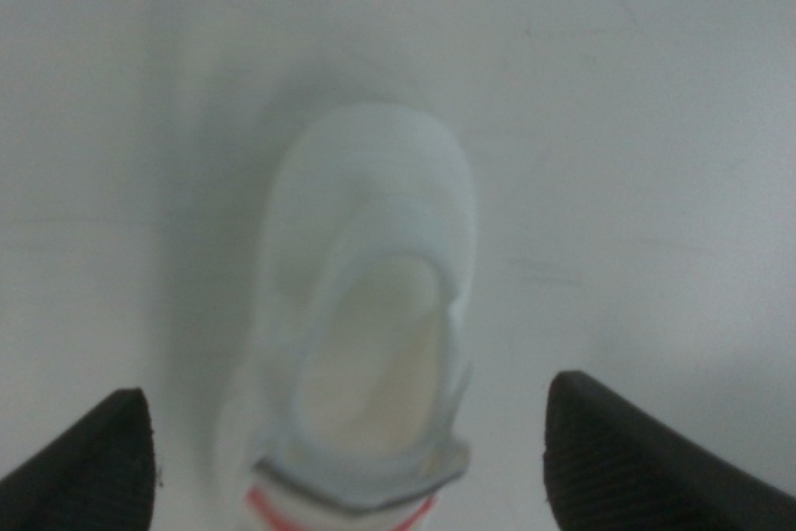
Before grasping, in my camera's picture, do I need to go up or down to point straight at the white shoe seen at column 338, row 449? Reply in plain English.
Down.
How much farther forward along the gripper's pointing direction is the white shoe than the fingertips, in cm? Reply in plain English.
2.2 centimetres more.
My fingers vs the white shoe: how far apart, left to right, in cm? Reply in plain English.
That's 0.4 centimetres left.
